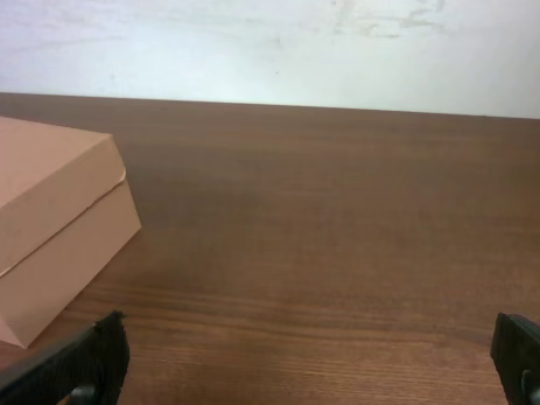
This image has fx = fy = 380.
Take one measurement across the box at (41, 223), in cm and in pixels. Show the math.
Real span: about 16.2 cm
Endpoints: (41, 124), (41, 329)
Span in pixels = 329 - 124 = 205 px
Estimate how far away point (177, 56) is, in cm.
57.8
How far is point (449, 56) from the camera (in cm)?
56.1
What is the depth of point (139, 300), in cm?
29.4
